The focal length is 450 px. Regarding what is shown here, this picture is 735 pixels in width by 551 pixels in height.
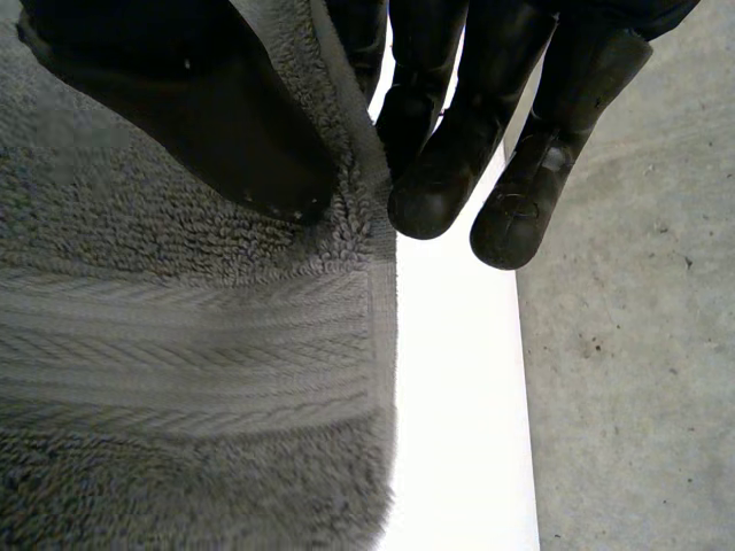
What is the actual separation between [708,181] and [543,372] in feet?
0.81

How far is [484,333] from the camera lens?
438 millimetres

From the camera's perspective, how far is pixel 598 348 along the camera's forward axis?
0.46 meters

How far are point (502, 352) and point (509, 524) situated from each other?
6.19 inches

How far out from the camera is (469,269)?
43.7 cm

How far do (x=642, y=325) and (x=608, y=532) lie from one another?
202 millimetres

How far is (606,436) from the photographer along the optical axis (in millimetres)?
445

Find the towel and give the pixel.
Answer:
(183, 379)

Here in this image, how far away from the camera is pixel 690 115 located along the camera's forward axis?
451 millimetres

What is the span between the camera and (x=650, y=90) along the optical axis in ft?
1.57

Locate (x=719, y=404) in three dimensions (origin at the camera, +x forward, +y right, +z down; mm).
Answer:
(398, 316, 118)

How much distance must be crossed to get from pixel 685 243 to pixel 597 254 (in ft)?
0.25

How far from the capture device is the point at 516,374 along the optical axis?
18.98 inches

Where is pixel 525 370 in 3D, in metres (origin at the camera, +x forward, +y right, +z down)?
(0.503, 0.180, 0.110)

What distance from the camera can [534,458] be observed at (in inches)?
18.87
